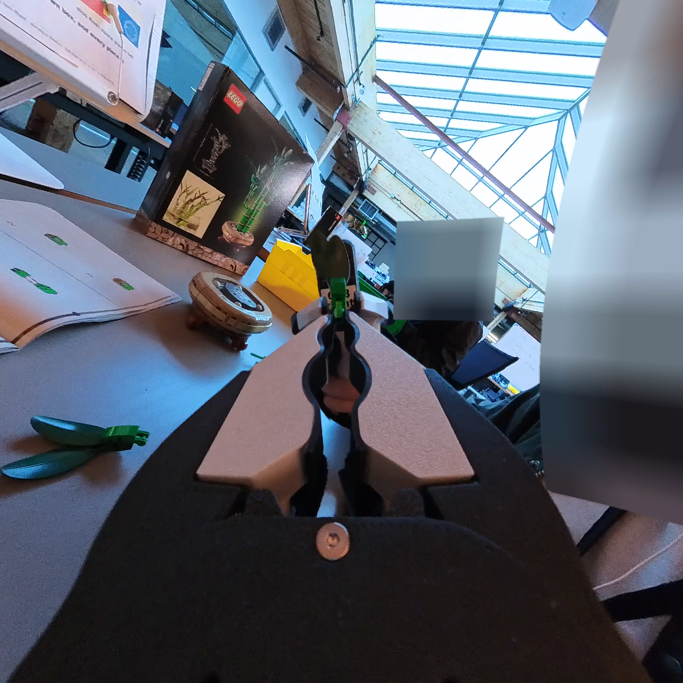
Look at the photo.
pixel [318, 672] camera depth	38 millimeters
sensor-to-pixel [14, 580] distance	112 millimeters
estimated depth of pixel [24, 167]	360 millimeters
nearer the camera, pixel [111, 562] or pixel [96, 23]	pixel [111, 562]
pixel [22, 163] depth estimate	366 millimeters
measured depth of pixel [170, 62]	3847 millimeters
